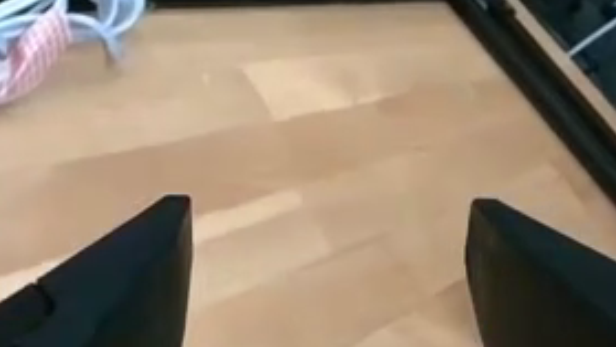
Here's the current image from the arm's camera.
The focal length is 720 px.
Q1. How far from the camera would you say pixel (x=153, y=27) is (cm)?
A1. 44.8 centimetres.

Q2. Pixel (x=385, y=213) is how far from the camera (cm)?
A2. 47.7 centimetres.

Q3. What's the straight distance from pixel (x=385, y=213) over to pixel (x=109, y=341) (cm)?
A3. 41.5 centimetres.

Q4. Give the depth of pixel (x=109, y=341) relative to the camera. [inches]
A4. 2.7 inches.

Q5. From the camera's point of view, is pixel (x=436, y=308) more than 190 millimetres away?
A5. Yes.

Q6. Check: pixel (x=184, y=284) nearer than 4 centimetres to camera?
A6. No.

